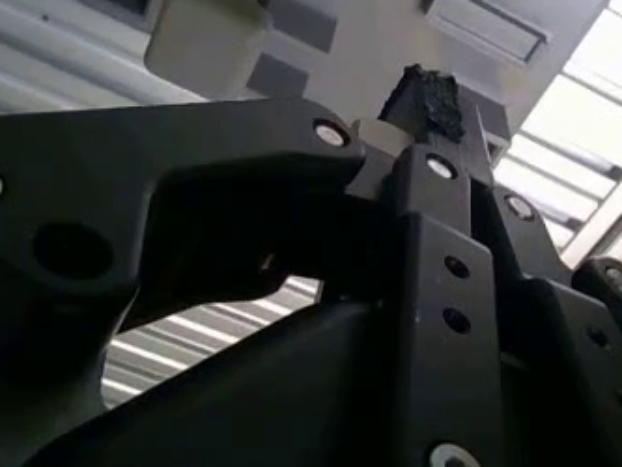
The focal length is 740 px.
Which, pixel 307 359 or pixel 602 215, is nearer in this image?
pixel 307 359

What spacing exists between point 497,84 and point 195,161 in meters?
0.284

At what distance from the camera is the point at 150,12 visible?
0.309 metres

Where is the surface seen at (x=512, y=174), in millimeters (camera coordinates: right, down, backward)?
(109, -32, -389)

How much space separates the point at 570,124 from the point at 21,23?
0.277m

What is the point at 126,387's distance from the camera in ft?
1.706

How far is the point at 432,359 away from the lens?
0.076 meters

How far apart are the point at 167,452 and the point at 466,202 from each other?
6.3cm

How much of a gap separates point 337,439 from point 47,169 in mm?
40

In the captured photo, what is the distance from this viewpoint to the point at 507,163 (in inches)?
15.18

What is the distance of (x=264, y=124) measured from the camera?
10.5 cm

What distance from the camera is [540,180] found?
0.389m

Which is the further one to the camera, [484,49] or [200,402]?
[484,49]

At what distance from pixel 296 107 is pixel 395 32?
0.241 metres

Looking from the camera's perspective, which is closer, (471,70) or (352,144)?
(352,144)

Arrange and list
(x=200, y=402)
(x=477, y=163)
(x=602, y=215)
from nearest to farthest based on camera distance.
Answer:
1. (x=200, y=402)
2. (x=477, y=163)
3. (x=602, y=215)

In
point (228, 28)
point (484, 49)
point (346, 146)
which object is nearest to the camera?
point (346, 146)

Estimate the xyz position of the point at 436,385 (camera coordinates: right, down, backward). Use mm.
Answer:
(12, 15, -72)

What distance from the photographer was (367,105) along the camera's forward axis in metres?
0.365

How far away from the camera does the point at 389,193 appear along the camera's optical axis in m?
0.111

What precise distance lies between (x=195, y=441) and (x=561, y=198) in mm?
362

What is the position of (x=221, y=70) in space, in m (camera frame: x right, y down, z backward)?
(-0.025, -0.047, -0.211)

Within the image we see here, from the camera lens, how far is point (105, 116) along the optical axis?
91mm
